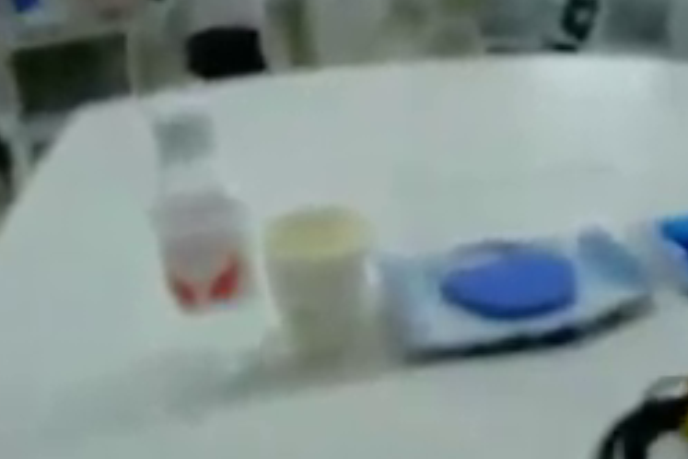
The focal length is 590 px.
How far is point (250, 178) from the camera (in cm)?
64.1
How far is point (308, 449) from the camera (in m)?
0.33
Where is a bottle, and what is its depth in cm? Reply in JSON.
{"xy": [197, 214], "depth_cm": 31.2}
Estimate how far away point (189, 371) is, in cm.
38.5
